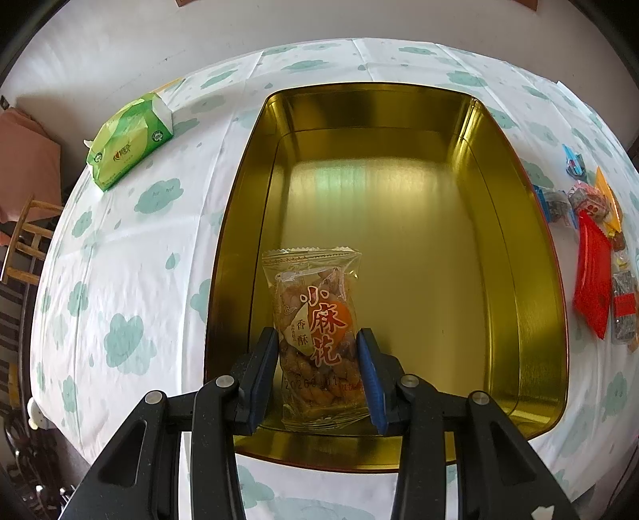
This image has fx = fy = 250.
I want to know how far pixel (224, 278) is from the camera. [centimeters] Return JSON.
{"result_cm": 11.3}

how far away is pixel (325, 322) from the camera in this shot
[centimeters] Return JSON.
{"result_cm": 11.3}

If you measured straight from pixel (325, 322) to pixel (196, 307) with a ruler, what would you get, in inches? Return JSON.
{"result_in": 3.9}

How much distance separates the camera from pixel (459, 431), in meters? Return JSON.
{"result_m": 0.059}

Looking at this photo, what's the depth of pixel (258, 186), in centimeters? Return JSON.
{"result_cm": 15.1}

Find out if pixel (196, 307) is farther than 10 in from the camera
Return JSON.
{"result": false}

